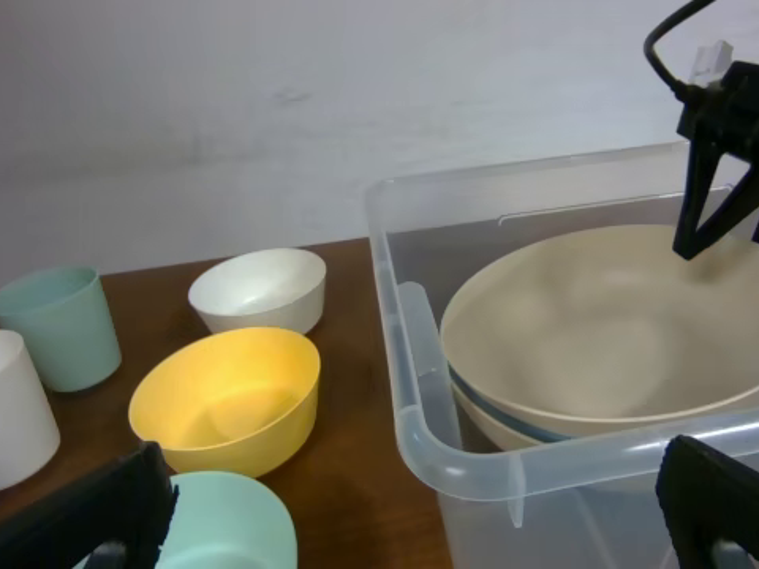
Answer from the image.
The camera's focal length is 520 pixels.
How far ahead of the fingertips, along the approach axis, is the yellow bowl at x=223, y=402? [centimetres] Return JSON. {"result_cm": 22.7}
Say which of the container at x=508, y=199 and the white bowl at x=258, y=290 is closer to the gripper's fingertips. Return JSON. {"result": "container"}
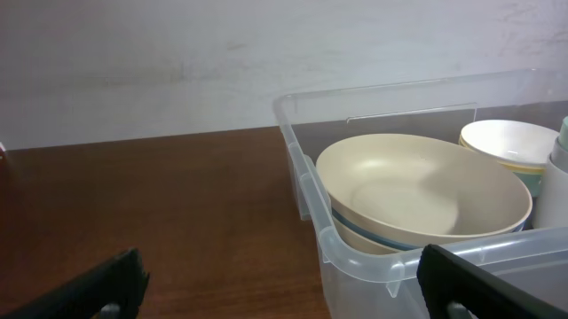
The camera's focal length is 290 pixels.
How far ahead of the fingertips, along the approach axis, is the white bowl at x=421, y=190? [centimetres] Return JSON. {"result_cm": 22.7}
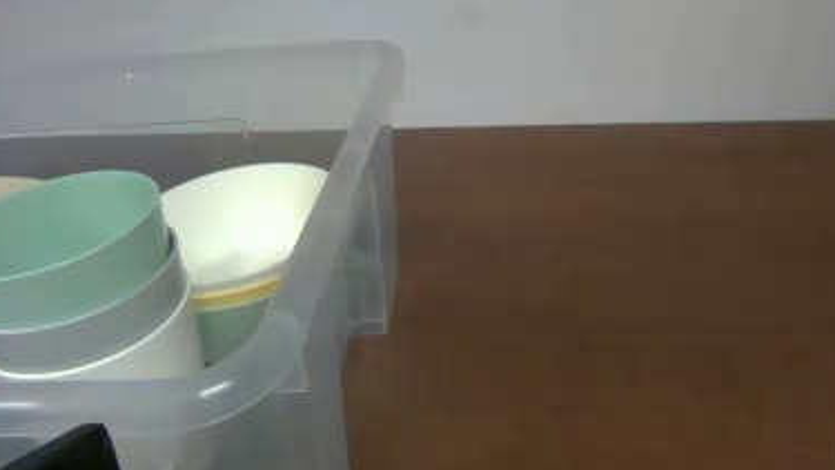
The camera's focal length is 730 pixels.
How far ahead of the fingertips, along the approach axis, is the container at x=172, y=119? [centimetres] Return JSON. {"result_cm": 33.5}
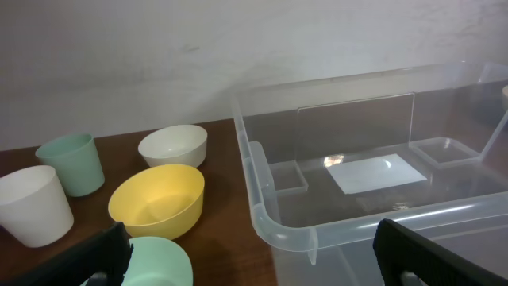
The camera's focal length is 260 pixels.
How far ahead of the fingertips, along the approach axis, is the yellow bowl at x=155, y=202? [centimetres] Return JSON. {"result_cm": 22.6}
